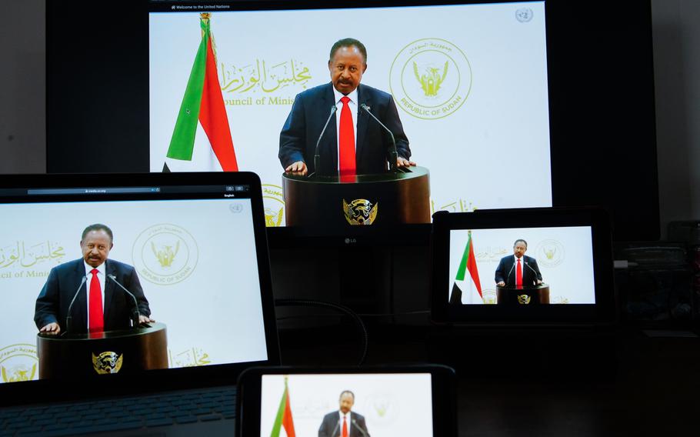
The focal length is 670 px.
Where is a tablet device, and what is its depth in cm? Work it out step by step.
Location: (523, 268)
Edges: (432, 268), (612, 268)
Span in pixels = 612 - 432 = 180 px
True span: about 19.0 cm
Distance = focal length * true span / span in pixels = 670 * 19.0 / 180 = 70.7 cm
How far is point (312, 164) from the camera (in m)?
0.896
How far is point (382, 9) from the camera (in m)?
0.909
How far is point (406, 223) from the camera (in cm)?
87.9
